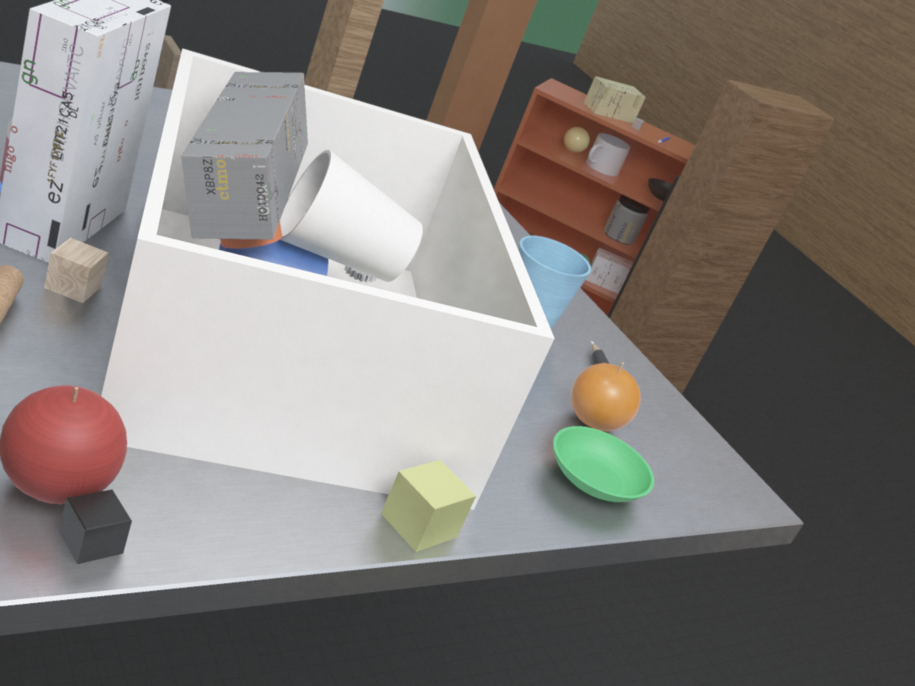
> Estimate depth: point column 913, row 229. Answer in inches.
167.1 inches
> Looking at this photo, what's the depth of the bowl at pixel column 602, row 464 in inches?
38.3 inches
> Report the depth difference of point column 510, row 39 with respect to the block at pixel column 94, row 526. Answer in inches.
93.1 inches
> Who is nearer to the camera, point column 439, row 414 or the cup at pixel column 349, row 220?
point column 439, row 414
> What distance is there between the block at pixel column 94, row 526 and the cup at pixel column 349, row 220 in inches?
14.5 inches
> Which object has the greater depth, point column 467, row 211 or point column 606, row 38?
point column 606, row 38
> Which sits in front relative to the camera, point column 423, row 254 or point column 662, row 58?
point column 423, row 254
